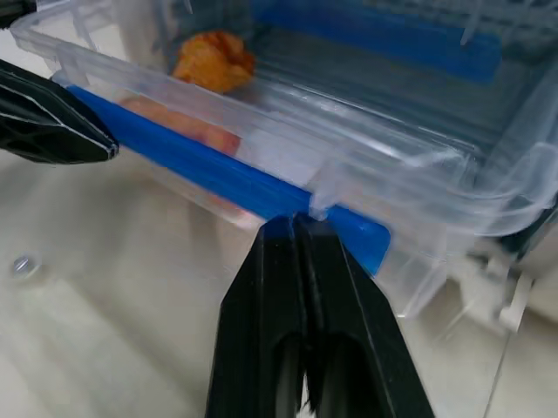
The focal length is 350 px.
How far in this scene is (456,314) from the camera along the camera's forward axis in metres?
0.163

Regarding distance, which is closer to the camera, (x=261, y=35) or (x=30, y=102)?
(x=30, y=102)

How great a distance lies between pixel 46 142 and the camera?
127mm

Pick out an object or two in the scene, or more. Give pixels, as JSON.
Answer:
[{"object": "wire rack", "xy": [514, 14]}]

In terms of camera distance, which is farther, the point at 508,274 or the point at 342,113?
the point at 342,113

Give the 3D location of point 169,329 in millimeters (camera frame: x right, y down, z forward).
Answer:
(-50, 59, 166)

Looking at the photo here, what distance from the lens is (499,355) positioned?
0.497 feet

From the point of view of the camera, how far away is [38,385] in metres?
0.147

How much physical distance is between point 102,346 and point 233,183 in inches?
4.24

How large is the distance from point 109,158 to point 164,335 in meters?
0.087

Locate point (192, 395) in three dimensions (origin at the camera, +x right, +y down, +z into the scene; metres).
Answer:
(-0.034, 0.080, 0.144)

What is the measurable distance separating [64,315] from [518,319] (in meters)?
0.207

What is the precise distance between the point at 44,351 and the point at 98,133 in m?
0.106

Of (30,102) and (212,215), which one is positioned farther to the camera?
(212,215)

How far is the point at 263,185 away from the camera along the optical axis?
11.0 centimetres

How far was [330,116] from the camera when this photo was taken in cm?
24.7

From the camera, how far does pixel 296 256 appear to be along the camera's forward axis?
0.238 ft

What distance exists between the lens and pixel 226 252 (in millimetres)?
200
